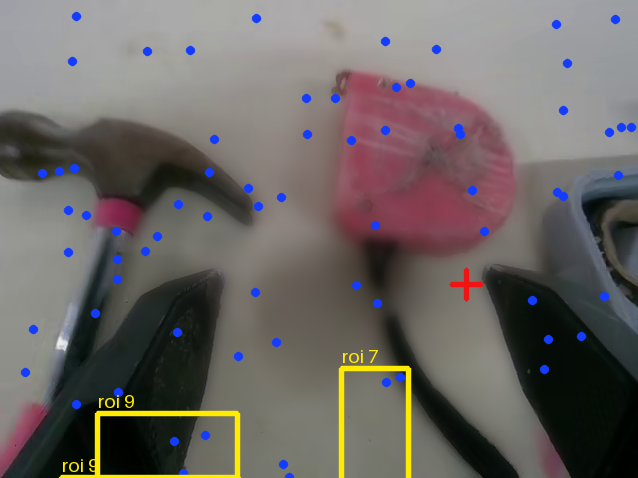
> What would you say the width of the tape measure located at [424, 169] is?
0.057 metres
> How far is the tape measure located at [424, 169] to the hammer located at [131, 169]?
0.085 metres
